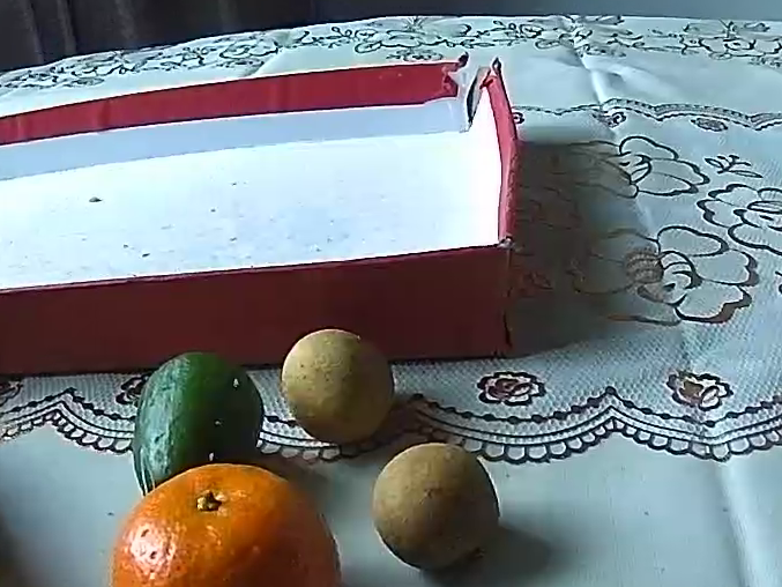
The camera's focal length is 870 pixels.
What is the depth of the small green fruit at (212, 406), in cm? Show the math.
Physical size: about 3.2 cm
Opposite edges: (132, 433), (259, 392)
Size in the image = sqrt((259 - 132)^2 + (433 - 392)^2) = 133 px
Distance = focal length * physical size / size in the image = 870 * 3.2 / 133 = 20.9 cm
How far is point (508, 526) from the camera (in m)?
0.193
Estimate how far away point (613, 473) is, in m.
0.202
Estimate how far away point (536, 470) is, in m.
0.207
